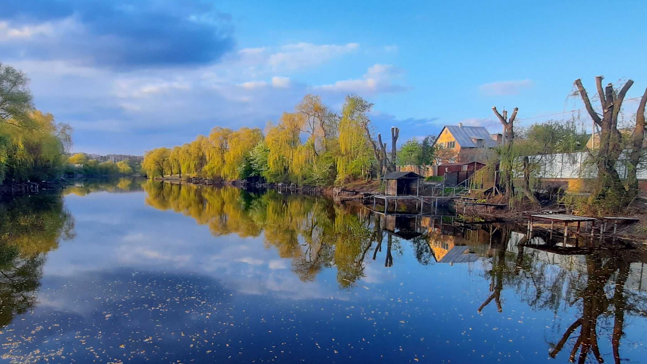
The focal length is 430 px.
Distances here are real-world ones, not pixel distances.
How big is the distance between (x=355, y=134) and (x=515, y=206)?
19.2m

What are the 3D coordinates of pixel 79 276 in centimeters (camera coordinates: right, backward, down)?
(-646, -1028, 249)

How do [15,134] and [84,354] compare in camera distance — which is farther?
[15,134]

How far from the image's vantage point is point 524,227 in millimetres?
22790

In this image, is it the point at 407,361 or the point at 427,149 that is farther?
the point at 427,149

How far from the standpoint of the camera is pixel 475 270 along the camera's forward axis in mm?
13327

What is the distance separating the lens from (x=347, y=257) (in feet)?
48.0

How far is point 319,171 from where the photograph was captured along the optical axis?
46874 mm

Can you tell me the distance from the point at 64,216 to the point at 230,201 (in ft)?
51.1

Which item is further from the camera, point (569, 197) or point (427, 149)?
point (427, 149)

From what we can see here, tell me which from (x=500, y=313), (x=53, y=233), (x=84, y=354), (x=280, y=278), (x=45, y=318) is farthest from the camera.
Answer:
(x=53, y=233)

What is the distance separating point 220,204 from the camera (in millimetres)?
33431

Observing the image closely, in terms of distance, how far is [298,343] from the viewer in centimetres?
695

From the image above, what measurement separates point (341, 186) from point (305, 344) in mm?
38422

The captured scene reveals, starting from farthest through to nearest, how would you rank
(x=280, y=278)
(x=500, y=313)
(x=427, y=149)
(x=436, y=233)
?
(x=427, y=149) → (x=436, y=233) → (x=280, y=278) → (x=500, y=313)

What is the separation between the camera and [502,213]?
26.0 metres

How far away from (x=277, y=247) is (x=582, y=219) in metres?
11.9

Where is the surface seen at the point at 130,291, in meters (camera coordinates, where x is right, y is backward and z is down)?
(-4.52, -9.24, 2.57)

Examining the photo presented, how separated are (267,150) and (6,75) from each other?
32185 mm

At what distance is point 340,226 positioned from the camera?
22554 mm

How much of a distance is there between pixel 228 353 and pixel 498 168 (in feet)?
80.0

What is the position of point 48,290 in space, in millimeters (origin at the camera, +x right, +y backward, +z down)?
(-6362, -8836, 2510)

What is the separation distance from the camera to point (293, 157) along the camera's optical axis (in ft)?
158
